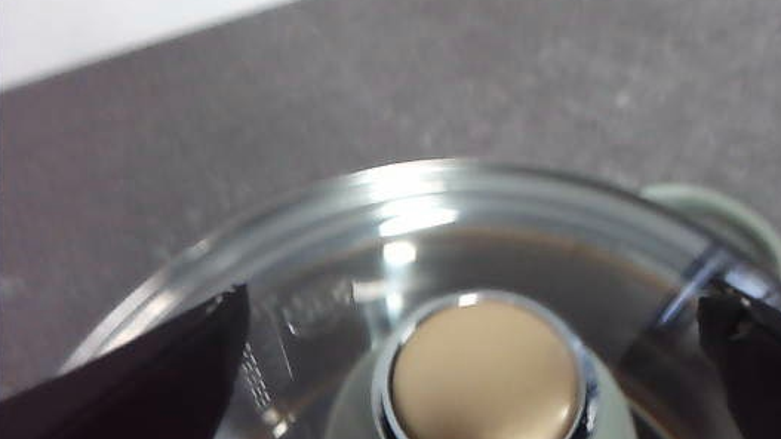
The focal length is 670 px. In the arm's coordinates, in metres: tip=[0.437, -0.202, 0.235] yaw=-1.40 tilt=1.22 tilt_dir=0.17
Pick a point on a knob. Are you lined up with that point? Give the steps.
Knob: at (489, 398)
Where the gripper would land, going straight down: (483, 394)
Error right in the picture ≈ 0.001 m
Error up in the picture ≈ 0.000 m
Picture right, in the arm's axes = (cos(yaw), sin(yaw)) = (cos(-1.40), sin(-1.40)) = (0.170, -0.985)
Picture up, in the arm's axes = (-sin(yaw), cos(yaw)) = (0.985, 0.170)
Move = error right × picture right + error up × picture up = 0.001 × (0.170, -0.985) + 0.000 × (0.985, 0.170) = (0.000, -0.001) m
Goal = tip + move = (0.437, -0.202) + (0.000, -0.001) = (0.437, -0.203) m
Distance to move = √(0.000² + (-0.001)²) = 0.001 m
Lined up (within 0.02 m)? 0.001 < 0.02, so yes
